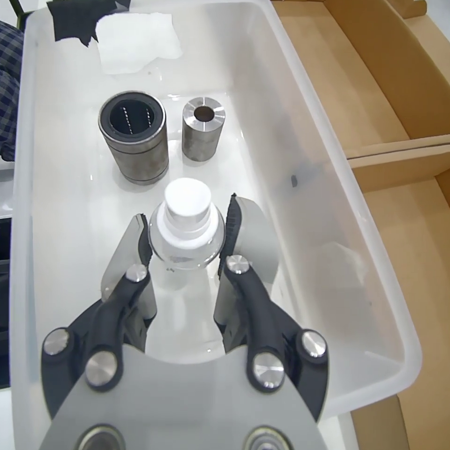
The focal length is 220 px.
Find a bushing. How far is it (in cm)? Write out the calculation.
Location: (202, 130)
Edges: (202, 161), (204, 96)
Apparent size = √((204 − 202)² + (161 − 96)²) = 65 px
Real size ≈ 6.1 cm
Depth = focal length × real size / apparent size = 220 × 6.1 / 65 = 20.6 cm
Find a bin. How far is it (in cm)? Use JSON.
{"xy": [324, 118], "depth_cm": 14.2}
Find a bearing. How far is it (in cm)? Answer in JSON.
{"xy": [135, 137], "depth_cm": 16.3}
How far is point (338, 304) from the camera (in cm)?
15.0
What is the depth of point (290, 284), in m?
0.204
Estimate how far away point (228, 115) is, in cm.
26.0
